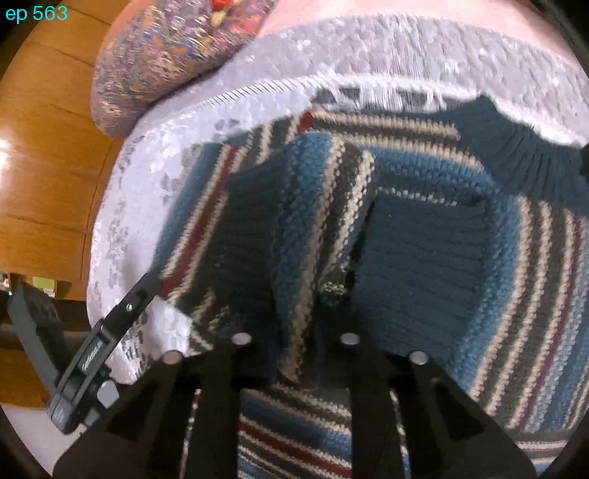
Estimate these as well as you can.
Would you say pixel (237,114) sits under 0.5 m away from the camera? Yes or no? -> Yes.
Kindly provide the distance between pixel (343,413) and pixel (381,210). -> Around 0.132 m.
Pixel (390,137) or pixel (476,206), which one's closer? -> Closer: pixel (476,206)
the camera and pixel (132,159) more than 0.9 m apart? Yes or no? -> No.
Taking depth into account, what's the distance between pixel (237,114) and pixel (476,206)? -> roughly 0.244 m
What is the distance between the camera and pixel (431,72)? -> Roughly 0.126 m from the viewpoint.
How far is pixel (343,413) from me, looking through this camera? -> Somewhere near 0.115 m.
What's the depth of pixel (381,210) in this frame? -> I'd say 0.121 m.
